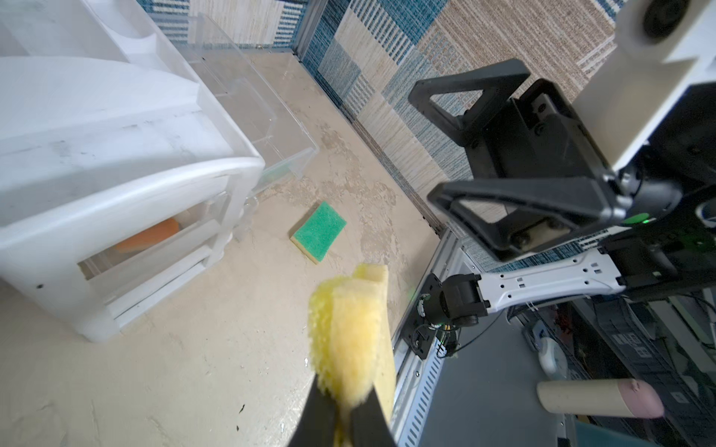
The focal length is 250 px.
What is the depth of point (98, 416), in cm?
26.2
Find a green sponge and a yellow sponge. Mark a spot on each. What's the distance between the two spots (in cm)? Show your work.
Green sponge: at (314, 238), depth ≈ 48.2 cm
Yellow sponge: at (341, 349), depth ≈ 7.0 cm
Difference in the image plane ≈ 6.0 cm
Depth difference = 48.2 − 7.0 = 41.2 cm
Straight-line distance = √(difference in the image plane² + depth difference²) = √(6.0² + 41.2²) = 41.6 cm
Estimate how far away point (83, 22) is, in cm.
20.3
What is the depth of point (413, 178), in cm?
79.9
